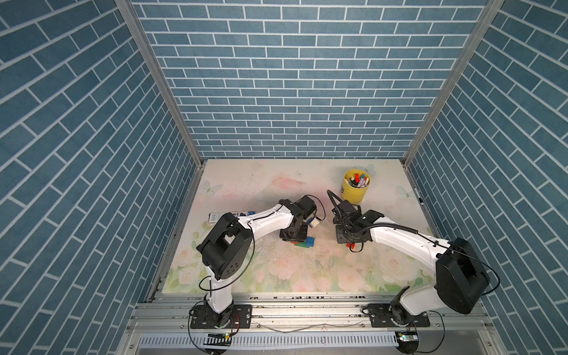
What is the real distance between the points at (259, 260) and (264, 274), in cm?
5.9
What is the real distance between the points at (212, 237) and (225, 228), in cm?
4.2
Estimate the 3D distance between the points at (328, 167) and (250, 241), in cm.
81.4
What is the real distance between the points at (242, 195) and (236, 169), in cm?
18.1
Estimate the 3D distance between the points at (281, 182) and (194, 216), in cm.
44.5
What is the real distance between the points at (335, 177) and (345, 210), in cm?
49.7
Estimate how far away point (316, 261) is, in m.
0.880
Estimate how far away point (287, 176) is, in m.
1.169
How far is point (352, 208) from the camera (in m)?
0.698
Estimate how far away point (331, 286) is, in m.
0.822
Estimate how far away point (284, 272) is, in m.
0.853
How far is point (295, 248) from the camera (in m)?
0.910
